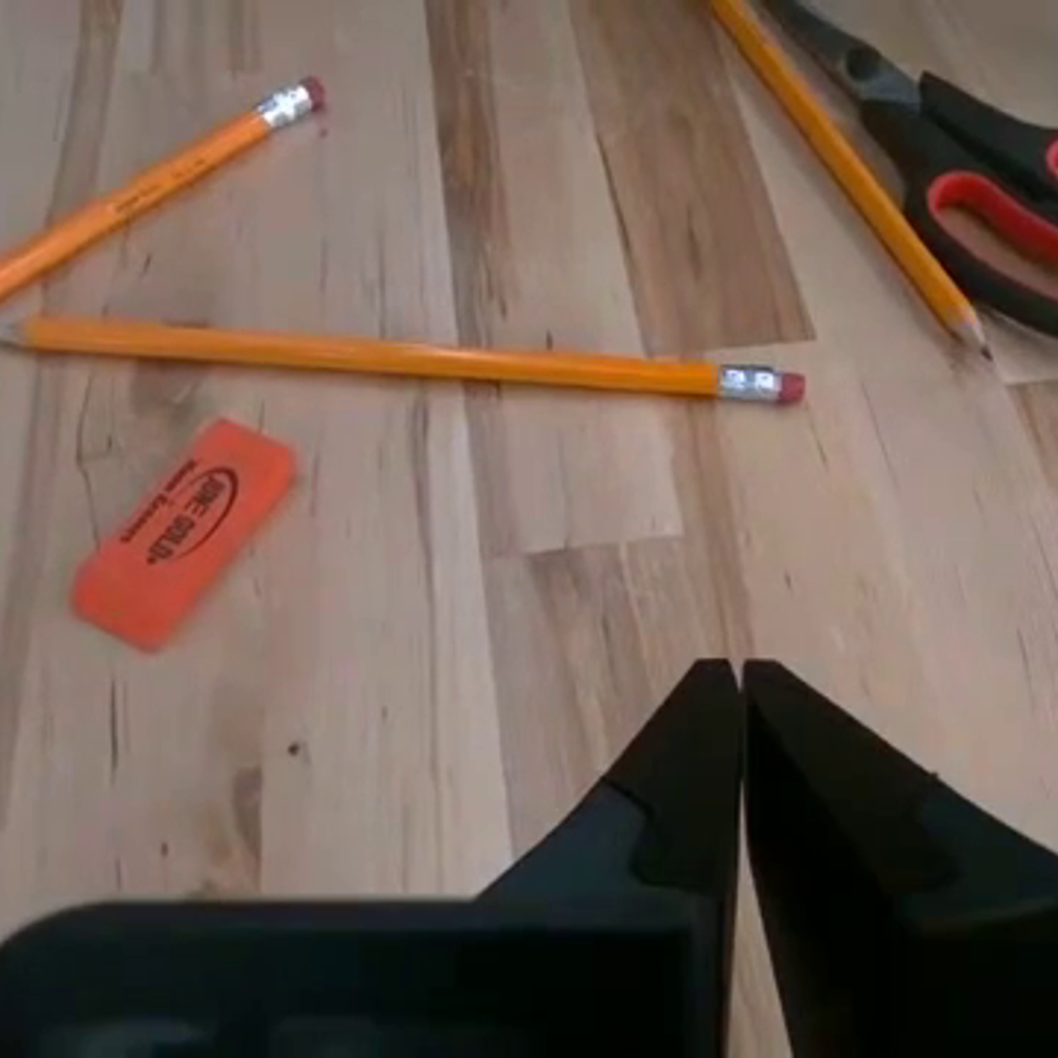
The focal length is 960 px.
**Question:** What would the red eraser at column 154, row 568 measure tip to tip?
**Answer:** 50 millimetres end to end.

